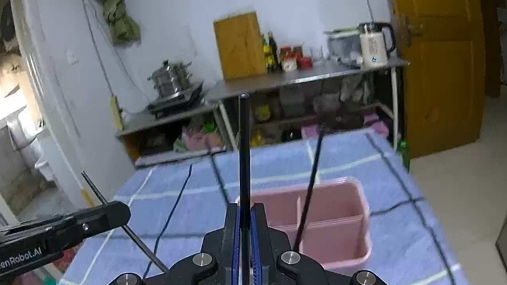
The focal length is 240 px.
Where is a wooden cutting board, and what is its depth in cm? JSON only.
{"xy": [238, 36], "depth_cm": 150.2}
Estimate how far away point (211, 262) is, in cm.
7.6
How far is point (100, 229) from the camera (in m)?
0.141
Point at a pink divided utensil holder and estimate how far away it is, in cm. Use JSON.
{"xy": [337, 239], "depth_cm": 24.9}
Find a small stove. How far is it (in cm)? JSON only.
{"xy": [179, 102], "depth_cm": 135.1}
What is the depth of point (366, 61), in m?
1.122
